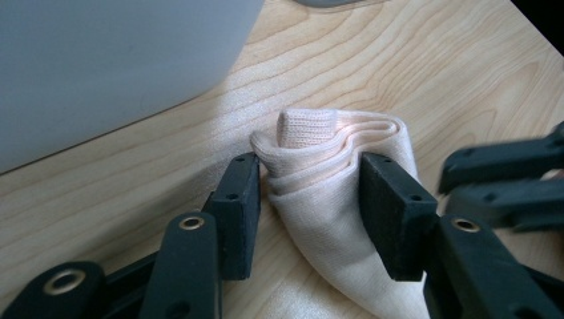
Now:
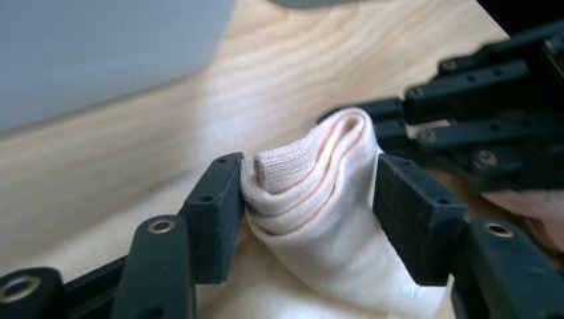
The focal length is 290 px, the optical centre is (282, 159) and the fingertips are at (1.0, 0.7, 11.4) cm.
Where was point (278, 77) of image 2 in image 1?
[302, 87]
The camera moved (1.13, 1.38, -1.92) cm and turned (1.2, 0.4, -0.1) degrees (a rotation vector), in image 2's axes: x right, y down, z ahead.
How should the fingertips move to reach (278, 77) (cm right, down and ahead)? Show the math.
In image 1: (302, 87)
Lens distortion: small
Without the rotation = (302, 87) rotated by (-1.2, -0.4, 0.1) degrees = (300, 93)
Disparity in x = 300 - 278 = 22 px
Pixels from centre = 300 - 282 = 18 px
Depth = (focal length * move right - pixels from centre * move ahead) / disparity = (290 * 1.13 - 18 * (-1.92)) / 22 = (327.7 - (-34.56)) / 22 = 362.26 / 22 = 16.5 cm
Right of the camera = (x - centre x) * depth / focal length = (278 - 282) * 16.5 / 290 = -0.2 cm
Down from the camera = (y - centre y) * depth / focal length = (77 - 159) * 16.5 / 290 = -4.7 cm
Offset = (right, down, depth) - fingertips = (-0.2, -4.7, 16.5) - (1.0, 0.7, 11.4) = (-1.2, -5.4, 5.1) cm
Would closing now pinch that exact spot? no
